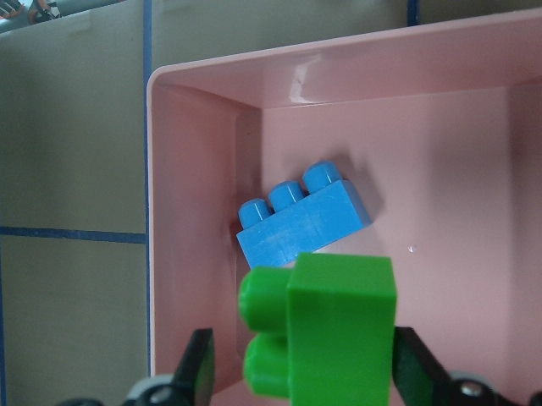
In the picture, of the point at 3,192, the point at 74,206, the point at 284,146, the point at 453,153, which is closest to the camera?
the point at 453,153

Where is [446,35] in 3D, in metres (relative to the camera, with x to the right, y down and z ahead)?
(0.080, -0.077, 0.181)

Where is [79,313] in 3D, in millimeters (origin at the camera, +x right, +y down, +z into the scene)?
(-213, 122, 433)

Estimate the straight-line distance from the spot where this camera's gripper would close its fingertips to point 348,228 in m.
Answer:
0.128

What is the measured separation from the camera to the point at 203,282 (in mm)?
307

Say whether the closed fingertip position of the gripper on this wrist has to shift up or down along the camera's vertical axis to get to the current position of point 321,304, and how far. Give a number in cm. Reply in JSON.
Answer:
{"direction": "up", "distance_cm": 2.4}

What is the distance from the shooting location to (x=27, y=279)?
1.523ft

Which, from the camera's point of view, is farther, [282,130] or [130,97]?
[130,97]

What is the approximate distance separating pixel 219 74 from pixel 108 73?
0.211m

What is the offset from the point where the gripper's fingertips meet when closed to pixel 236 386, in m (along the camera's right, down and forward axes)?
(-0.040, 0.086, 0.147)

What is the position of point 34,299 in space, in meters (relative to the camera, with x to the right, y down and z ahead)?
(-0.280, 0.113, 0.461)

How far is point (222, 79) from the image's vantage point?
0.259 m

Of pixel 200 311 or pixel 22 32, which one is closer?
pixel 200 311

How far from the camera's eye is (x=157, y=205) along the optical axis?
0.262 m

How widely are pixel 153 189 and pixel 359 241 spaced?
0.517 feet

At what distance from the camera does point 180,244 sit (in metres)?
0.284

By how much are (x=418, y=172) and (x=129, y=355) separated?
13.11 inches

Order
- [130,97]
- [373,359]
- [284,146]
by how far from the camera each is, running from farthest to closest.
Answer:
[130,97]
[284,146]
[373,359]

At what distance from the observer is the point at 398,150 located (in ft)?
0.957

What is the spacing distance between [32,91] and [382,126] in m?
0.395

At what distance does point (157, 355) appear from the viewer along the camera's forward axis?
265 mm

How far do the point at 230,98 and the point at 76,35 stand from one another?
23.3cm

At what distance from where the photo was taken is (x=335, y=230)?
278mm

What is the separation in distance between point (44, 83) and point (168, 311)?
32.6cm

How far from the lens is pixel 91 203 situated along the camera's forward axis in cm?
41.9

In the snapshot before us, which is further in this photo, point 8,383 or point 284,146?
point 8,383

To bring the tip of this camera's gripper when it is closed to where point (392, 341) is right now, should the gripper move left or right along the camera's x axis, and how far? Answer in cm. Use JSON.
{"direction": "right", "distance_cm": 2.9}
